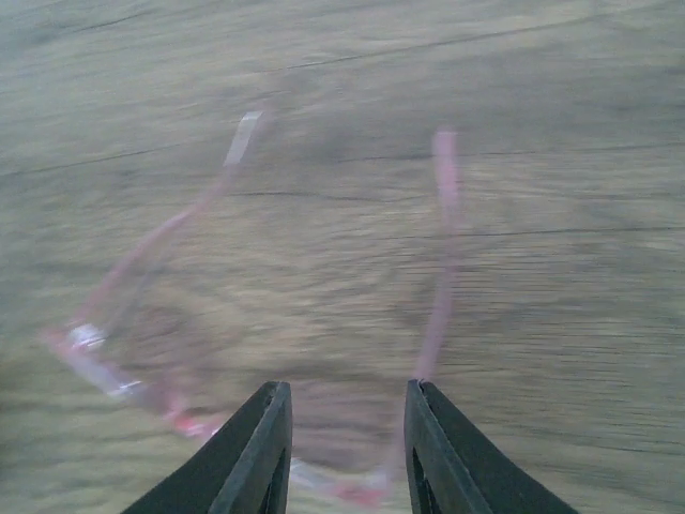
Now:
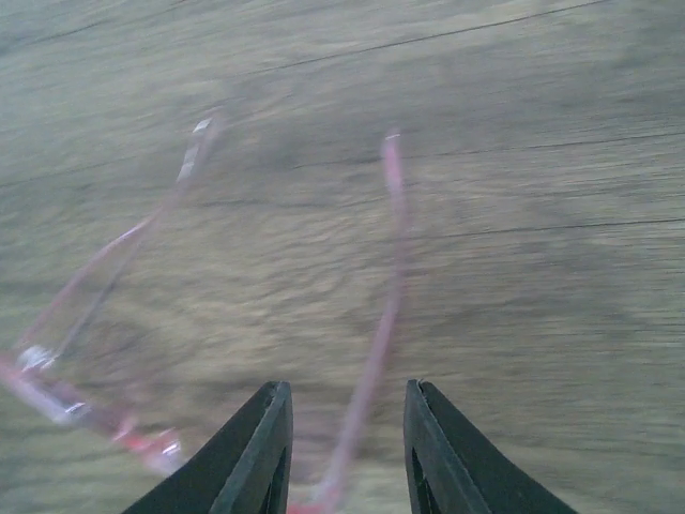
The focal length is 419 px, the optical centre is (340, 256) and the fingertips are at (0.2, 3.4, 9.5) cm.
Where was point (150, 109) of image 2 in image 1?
[193, 99]
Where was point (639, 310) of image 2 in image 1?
out of view
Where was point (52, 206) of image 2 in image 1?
[95, 190]
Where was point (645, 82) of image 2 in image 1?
out of view
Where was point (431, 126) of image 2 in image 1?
[480, 125]
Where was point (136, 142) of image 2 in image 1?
[180, 131]
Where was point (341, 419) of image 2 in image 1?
[389, 410]
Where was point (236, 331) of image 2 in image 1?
[282, 319]
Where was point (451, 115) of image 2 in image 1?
[501, 115]
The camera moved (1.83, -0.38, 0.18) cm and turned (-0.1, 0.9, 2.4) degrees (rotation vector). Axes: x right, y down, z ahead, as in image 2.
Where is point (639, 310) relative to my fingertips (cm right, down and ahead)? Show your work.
Same point in image 1: out of view, so can't triangulate
Depth by eye: about 14.8 cm
Right of the camera = (x - centre x) * depth / focal length = (639 - 340) * 14.8 / 419 = 10.6 cm
Down from the camera = (y - centre y) * depth / focal length = (310 - 256) * 14.8 / 419 = 1.9 cm
From the fingertips = (right, down, depth) - fingertips = (10.6, 1.9, 14.8) - (0.2, 3.4, 9.5) = (10.4, -1.5, 5.3) cm
Would the fingertips close on that exact spot? no
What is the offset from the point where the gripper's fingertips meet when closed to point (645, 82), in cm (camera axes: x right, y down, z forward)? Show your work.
Same point in image 1: out of view, so can't triangulate
Depth by eye: about 18.2 cm
Right of the camera: about 13.5 cm
Down from the camera: about -7.7 cm
From the fingertips = (right, down, depth) - fingertips = (13.5, -7.7, 18.2) - (0.2, 3.4, 9.5) = (13.3, -11.1, 8.7) cm
Would the fingertips close on that exact spot? no
